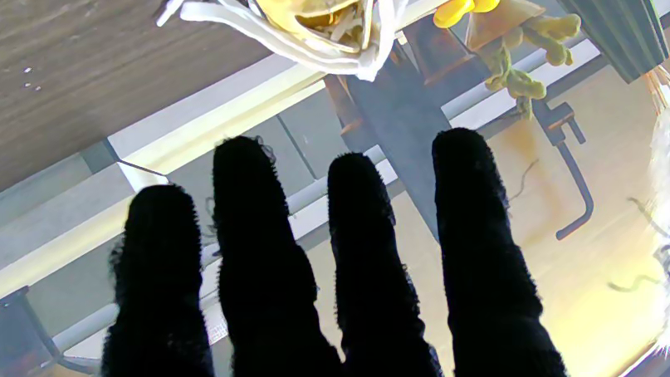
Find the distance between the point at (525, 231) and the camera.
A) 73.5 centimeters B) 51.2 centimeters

B) 51.2 centimeters

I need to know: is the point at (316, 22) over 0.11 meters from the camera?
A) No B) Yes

B) Yes

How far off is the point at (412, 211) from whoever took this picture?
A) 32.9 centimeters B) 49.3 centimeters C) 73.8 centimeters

B) 49.3 centimeters

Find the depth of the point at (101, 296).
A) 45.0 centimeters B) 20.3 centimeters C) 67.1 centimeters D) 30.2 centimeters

A) 45.0 centimeters

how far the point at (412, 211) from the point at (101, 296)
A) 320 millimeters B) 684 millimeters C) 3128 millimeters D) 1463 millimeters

A) 320 millimeters

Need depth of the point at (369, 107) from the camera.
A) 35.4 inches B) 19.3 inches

B) 19.3 inches

